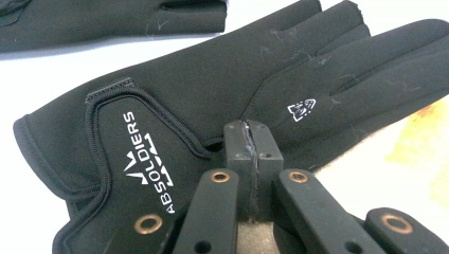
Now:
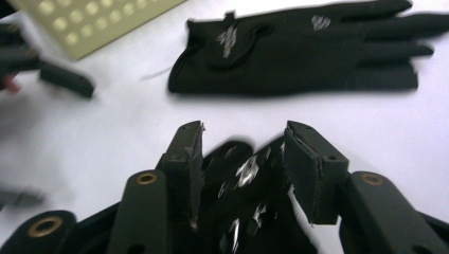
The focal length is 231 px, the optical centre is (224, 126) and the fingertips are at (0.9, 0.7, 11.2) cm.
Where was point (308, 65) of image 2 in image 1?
[105, 7]
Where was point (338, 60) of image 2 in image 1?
[139, 1]
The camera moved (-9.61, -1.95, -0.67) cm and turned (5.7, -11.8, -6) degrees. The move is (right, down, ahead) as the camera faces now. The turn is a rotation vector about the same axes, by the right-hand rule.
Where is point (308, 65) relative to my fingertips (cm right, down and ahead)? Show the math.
In image 1: (105, 7)
Lens distortion: small
Corrected for the turn = (105, 7) rotated by (-5.7, 11.8, 6) degrees = (174, 34)
Shift in x = 174 − 308 = -134 px
Pixels from centre = 174 − 224 = -50 px
Depth = (focal length × move right − pixels from centre × move ahead) / shift = (231 × (-9.61) − (-50) × (-0.67)) / (-134) = (-2219.91 − 33.5) / (-134) = -2253.41 / (-134) = 16.8 cm
Right of the camera = (x − centre x) × depth / focal length = (308 − 224) × 16.8 / 231 = 6.1 cm
Down from the camera = (y − centre y) × depth / focal length = (65 − 126) × 16.8 / 231 = -4.4 cm
From the fingertips = (right, down, depth) − fingertips = (6.1, -4.4, 16.8) − (0.9, 0.7, 11.2) = (5.2, -5.1, 5.6) cm
Is that point where the fingertips would close? no
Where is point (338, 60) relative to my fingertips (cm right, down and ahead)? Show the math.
In image 1: (139, 1)
Lens distortion: small
Corrected for the turn = (139, 1) rotated by (-5.7, 11.8, 6) degrees = (203, 29)
Shift in x = 203 − 338 = -135 px
Pixels from centre = 203 − 224 = -21 px
Depth = (focal length × move right − pixels from centre × move ahead) / shift = (231 × (-9.61) − (-21) × (-0.67)) / (-135) = (-2219.91 − 14.07) / (-135) = -2233.98 / (-135) = 16.5 cm
Right of the camera = (x − centre x) × depth / focal length = (338 − 224) × 16.5 / 231 = 8.1 cm
Down from the camera = (y − centre y) × depth / focal length = (60 − 126) × 16.5 / 231 = -4.7 cm
From the fingertips = (right, down, depth) − fingertips = (8.1, -4.7, 16.5) − (0.9, 0.7, 11.2) = (7.2, -5.4, 5.3) cm
Is that point where the fingertips would close? no
